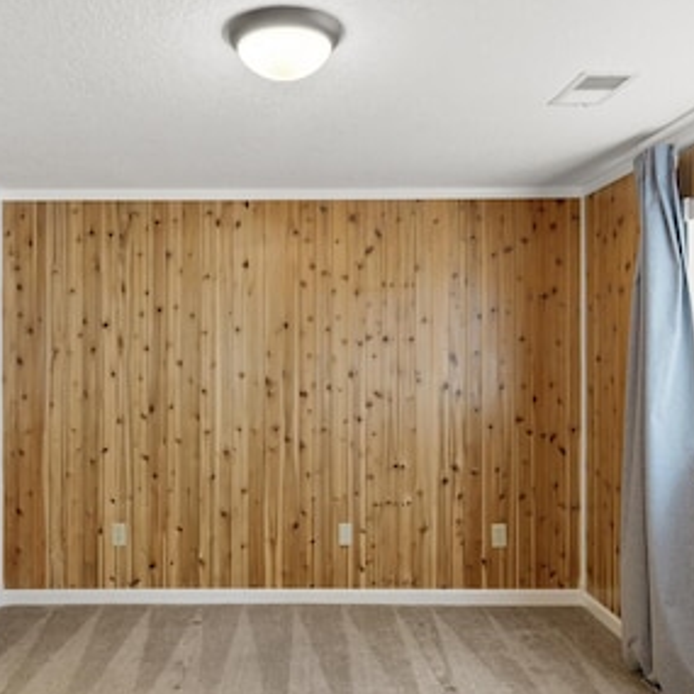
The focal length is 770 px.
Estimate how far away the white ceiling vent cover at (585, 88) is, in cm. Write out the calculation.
Opposite edges: (550, 102), (630, 77)
Real size ≈ 29.3 cm
Apparent size = sqrt((630 - 550)^2 + (102 - 77)^2) = 84 px
Distance = focal length * real size / apparent size = 770 * 29.3 / 84 = 268.6 cm
